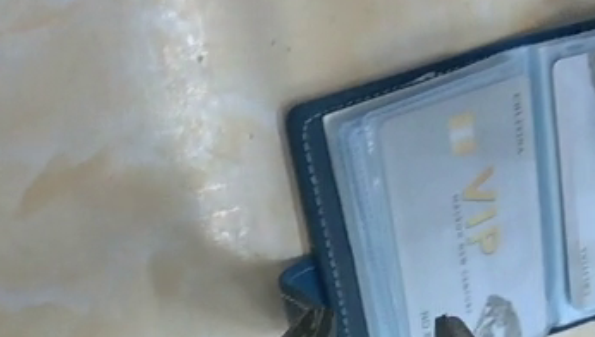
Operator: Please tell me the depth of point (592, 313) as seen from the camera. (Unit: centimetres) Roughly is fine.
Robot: 25 centimetres.
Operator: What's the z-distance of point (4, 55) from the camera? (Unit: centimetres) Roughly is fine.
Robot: 15 centimetres.
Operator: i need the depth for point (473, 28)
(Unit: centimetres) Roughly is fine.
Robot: 21 centimetres.
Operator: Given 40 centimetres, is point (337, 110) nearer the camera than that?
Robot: Yes.
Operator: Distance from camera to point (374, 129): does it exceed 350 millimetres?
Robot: No.
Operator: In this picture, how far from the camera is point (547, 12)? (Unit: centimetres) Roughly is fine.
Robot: 23 centimetres.
